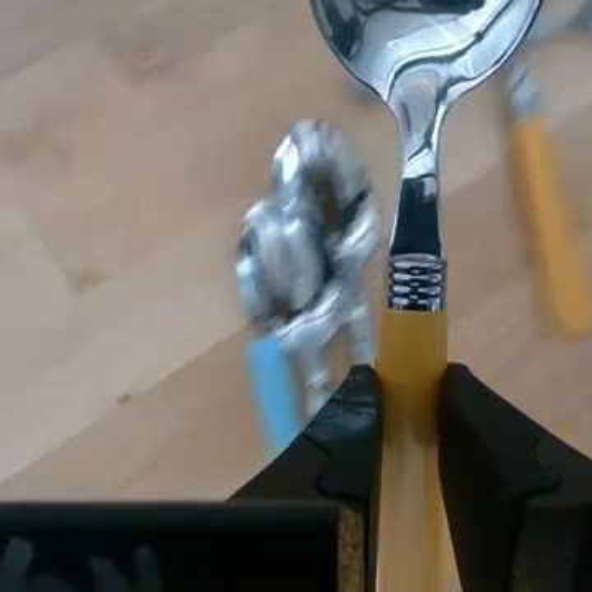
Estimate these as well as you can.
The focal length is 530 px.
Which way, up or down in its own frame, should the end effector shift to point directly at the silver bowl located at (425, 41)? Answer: Move the gripper up.
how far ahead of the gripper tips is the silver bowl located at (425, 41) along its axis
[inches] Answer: About 0.2in along the axis.
